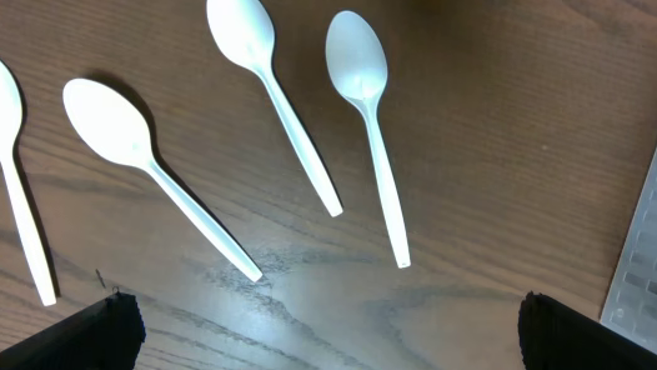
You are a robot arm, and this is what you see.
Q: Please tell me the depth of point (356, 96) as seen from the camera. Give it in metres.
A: About 0.258 m.
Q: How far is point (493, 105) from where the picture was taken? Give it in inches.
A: About 10.3 in.
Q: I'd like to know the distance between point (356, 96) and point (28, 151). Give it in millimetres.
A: About 217 mm.
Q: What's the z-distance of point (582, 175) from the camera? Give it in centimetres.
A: About 26.5 cm.
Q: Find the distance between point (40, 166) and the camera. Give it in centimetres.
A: About 26.2 cm.
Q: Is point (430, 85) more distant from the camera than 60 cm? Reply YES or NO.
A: NO.
